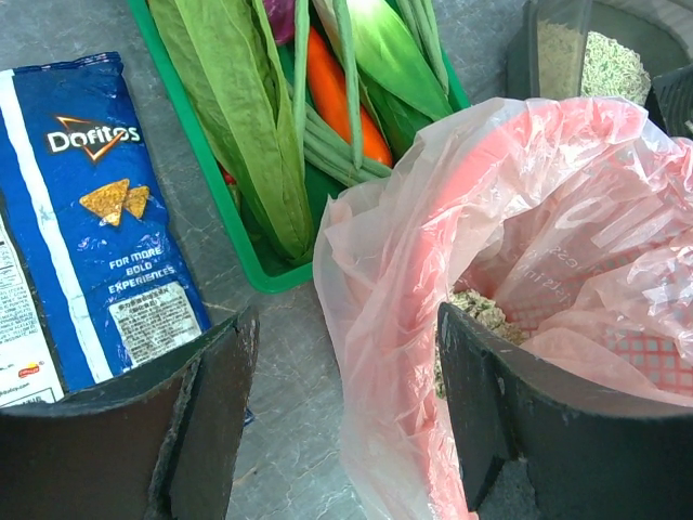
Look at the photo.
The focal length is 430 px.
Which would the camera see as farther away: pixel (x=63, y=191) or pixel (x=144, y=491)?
Depth comparison of pixel (x=63, y=191) and pixel (x=144, y=491): the farther is pixel (x=63, y=191).

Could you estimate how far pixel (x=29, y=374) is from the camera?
The image puts pixel (x=29, y=374) at a depth of 27.2 cm.

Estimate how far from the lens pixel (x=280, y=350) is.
The z-distance from the camera to pixel (x=280, y=350) is 35.7 cm.

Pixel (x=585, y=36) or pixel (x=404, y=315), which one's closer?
Looking at pixel (x=404, y=315) and pixel (x=585, y=36), the camera sits closer to pixel (x=404, y=315).

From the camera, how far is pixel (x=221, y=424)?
In this image, the depth of pixel (x=221, y=424) is roughly 10.5 cm.

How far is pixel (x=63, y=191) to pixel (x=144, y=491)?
The segment joining pixel (x=63, y=191) and pixel (x=144, y=491) has a length of 29.2 cm.

